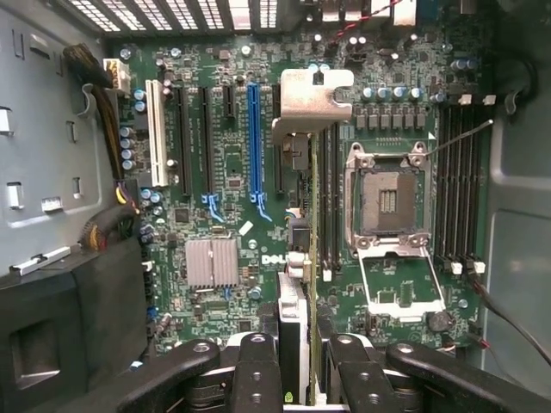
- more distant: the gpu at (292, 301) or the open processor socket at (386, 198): The open processor socket
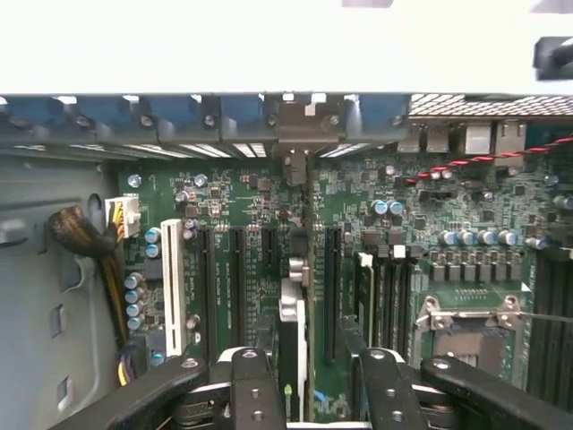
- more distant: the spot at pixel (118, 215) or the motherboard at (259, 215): The motherboard at (259, 215)
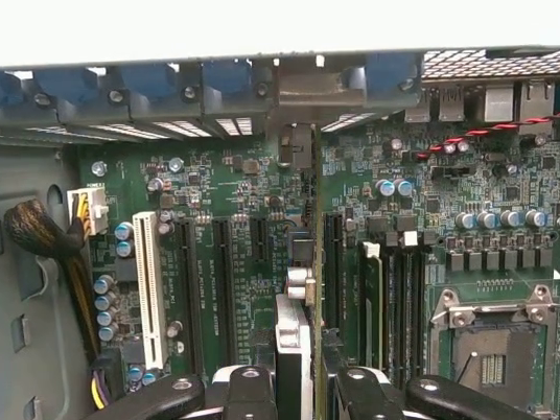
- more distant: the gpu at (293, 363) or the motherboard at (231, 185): The motherboard
